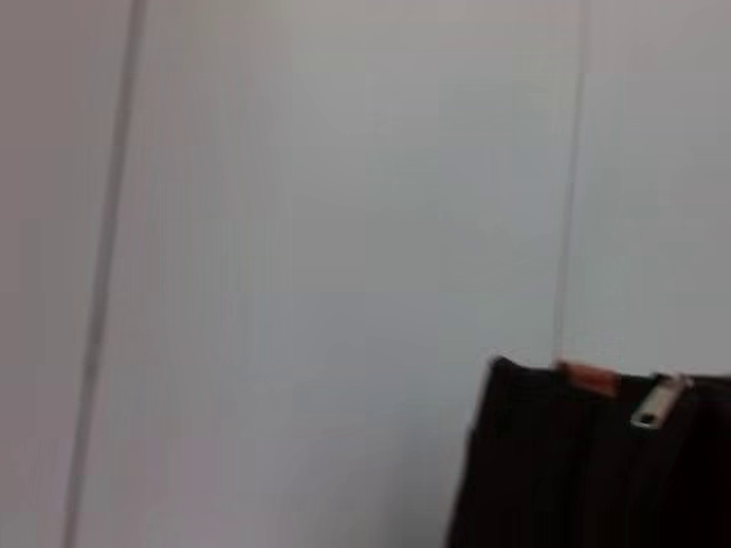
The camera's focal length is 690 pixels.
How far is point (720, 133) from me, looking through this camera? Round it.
Point (720, 133) sits 74 cm from the camera.

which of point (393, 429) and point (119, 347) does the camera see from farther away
From the camera's viewpoint, the farther of point (393, 429) and point (119, 347) is point (393, 429).

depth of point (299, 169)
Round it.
Along the camera's viewing axis, point (299, 169) is 45 cm out.

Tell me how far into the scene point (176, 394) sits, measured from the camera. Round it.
The distance between the camera and point (176, 394) comes out to 41 cm.

